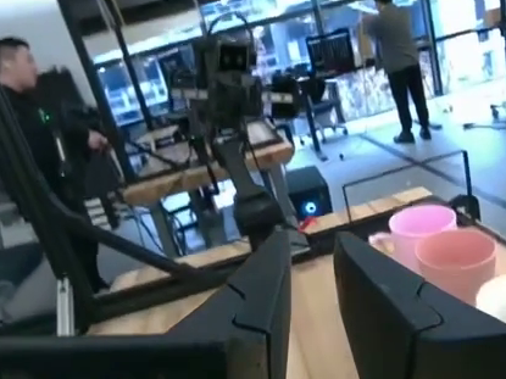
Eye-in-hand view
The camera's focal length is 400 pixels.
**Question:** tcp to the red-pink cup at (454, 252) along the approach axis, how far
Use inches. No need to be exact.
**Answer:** 12 inches

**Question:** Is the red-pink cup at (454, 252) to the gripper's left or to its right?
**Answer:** right

